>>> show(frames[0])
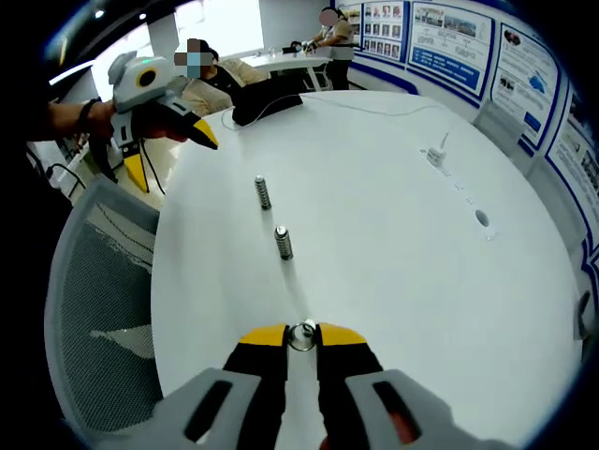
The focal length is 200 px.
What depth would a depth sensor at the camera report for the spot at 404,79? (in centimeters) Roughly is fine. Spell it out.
one hundred eighty-two centimetres
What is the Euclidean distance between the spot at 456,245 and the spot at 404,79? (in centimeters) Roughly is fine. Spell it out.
two hundred eighty-eight centimetres
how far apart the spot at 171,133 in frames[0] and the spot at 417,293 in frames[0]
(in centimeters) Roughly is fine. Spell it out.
thirty-nine centimetres
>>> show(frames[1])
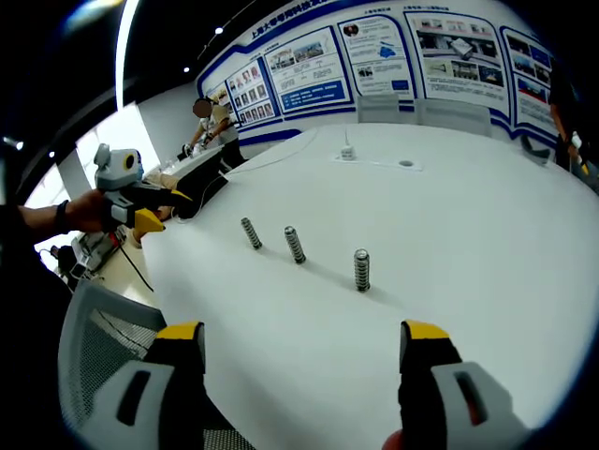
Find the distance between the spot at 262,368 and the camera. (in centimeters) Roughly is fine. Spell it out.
seventeen centimetres
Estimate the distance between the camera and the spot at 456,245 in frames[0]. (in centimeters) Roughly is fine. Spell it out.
twenty-four centimetres
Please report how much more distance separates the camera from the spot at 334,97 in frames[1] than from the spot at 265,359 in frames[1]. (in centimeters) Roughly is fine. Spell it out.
one hundred eighty centimetres
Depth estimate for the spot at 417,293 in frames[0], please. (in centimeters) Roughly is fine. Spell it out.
twenty-one centimetres
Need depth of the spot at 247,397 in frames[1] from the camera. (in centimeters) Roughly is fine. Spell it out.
fourteen centimetres
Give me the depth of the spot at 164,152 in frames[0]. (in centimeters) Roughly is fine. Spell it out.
two hundred two centimetres
